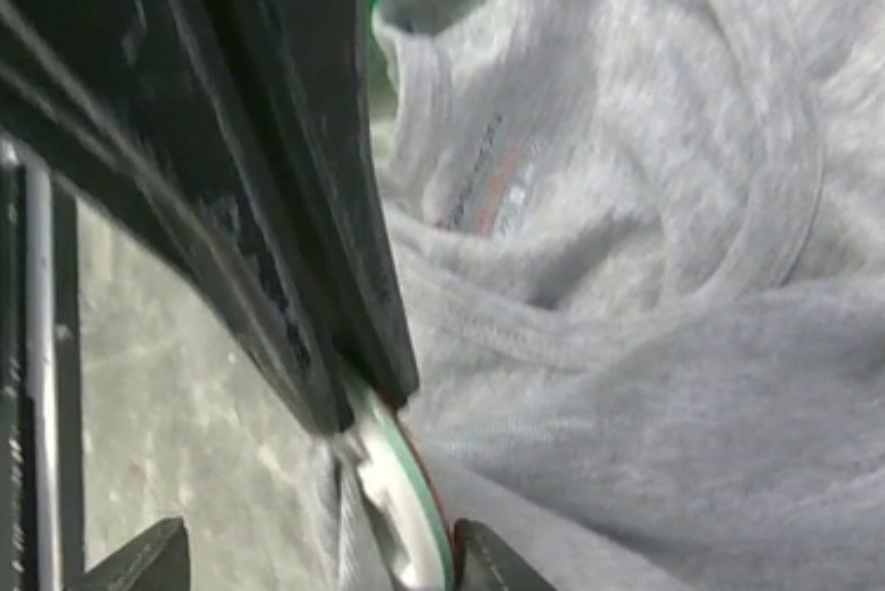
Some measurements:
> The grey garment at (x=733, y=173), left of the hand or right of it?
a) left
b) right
b
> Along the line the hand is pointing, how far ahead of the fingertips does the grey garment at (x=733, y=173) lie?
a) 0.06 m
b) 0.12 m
b
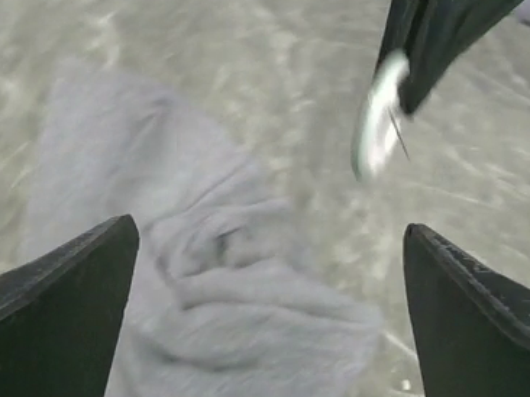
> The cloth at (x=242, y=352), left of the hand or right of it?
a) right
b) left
b
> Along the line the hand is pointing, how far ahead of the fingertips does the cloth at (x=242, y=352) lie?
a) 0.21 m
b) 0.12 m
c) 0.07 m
c
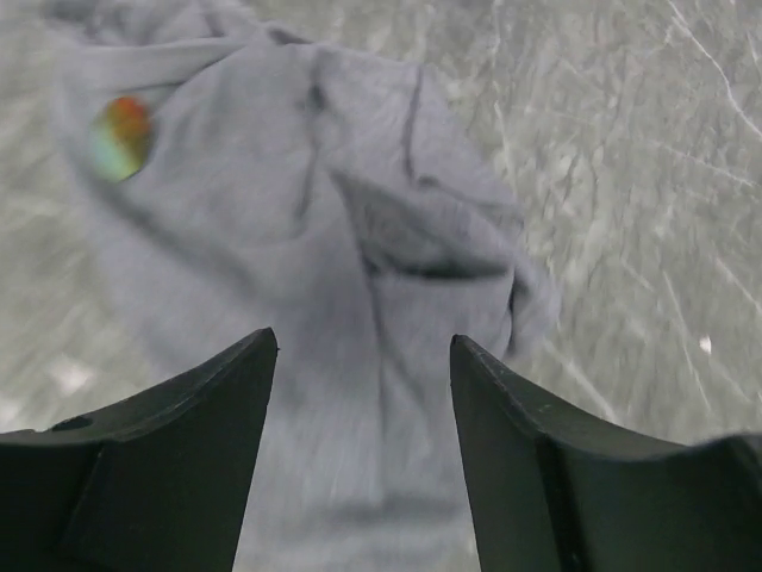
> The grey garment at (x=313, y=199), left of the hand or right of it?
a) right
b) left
b
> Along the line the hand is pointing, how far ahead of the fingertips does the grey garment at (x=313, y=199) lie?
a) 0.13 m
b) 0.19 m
a
